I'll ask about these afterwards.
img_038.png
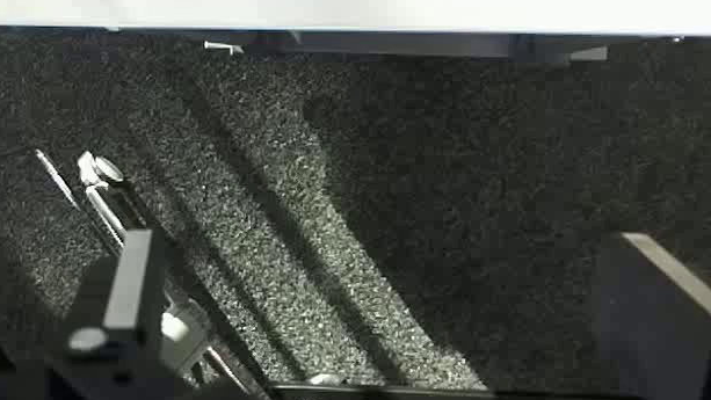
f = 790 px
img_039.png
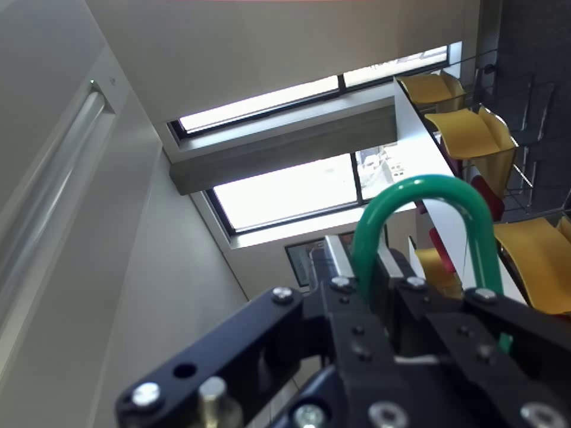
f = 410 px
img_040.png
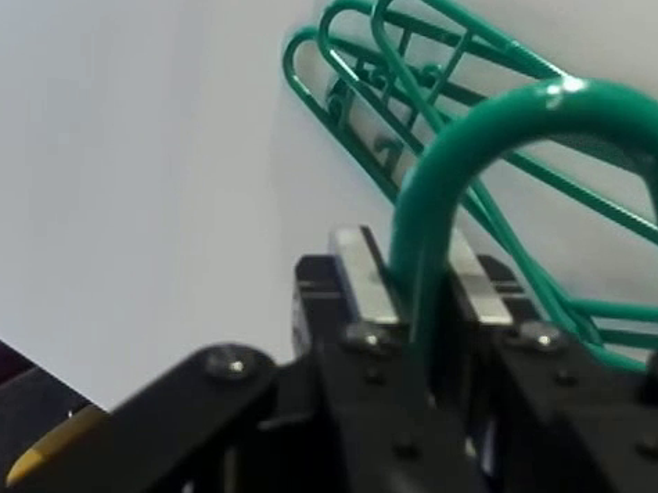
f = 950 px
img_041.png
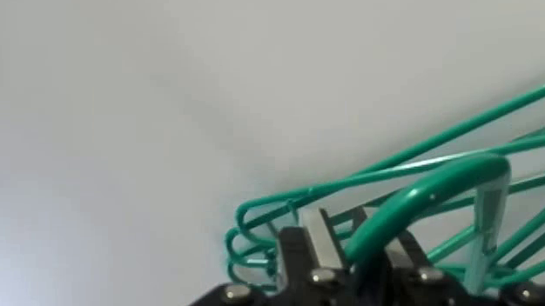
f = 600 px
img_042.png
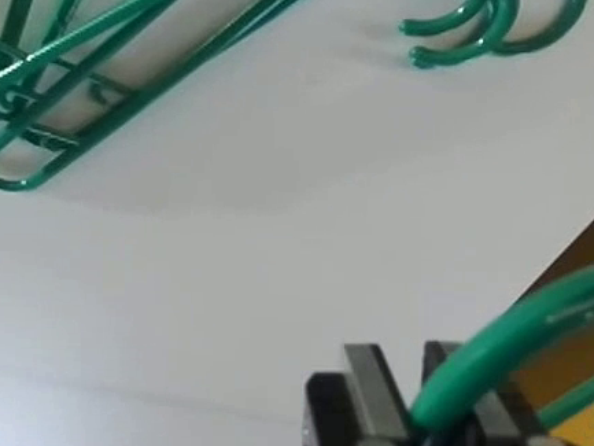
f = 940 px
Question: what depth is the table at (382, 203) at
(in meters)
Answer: 0.59 m

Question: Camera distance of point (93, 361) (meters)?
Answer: 0.70 m

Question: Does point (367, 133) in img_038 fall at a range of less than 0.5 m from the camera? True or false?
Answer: False

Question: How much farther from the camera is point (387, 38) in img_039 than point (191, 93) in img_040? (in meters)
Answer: 2.56 m

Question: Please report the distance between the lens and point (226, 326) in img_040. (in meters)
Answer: 0.73 m

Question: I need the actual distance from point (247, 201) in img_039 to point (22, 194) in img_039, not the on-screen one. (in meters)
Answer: 3.30 m

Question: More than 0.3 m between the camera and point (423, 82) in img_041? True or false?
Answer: True

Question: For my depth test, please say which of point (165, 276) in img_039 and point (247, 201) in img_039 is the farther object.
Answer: Point (247, 201) in img_039

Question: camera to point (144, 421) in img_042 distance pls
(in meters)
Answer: 0.77 m

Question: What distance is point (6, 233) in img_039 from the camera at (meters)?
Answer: 1.24 m

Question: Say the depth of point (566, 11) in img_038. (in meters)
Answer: 0.63 m

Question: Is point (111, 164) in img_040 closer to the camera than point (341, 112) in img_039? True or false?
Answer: True

